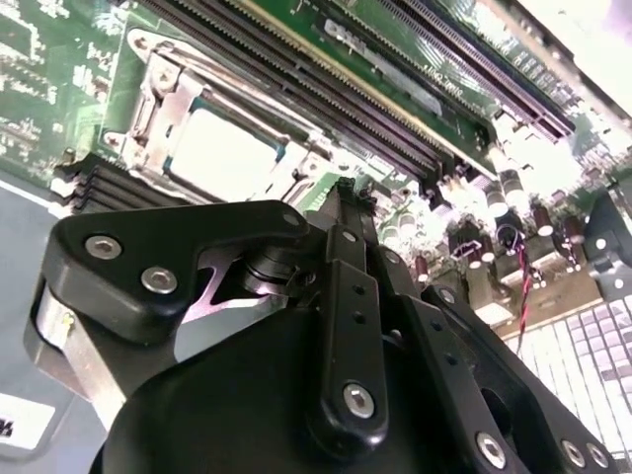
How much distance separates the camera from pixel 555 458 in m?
0.07

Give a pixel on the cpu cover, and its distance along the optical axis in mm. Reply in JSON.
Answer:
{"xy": [148, 98], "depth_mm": 158}

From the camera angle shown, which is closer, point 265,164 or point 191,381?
point 191,381

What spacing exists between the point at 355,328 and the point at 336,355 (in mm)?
10

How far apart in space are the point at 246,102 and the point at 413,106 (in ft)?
0.23

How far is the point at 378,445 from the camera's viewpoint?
0.06 metres

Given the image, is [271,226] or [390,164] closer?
[271,226]

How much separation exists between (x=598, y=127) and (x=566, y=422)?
115 mm

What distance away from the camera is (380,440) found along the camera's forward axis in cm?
6.0

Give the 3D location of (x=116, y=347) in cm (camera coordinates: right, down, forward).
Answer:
(-3.5, 2.0, 6.9)

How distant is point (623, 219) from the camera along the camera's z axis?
159 mm

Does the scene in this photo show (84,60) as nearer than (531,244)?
Yes

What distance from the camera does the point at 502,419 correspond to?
0.09 m

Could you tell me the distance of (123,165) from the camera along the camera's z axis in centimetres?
19.6

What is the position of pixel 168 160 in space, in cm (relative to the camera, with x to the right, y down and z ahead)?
(-6.7, -3.4, 18.0)

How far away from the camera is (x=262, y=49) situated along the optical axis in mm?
140

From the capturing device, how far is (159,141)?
17.3 centimetres

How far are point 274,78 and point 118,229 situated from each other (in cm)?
9.4
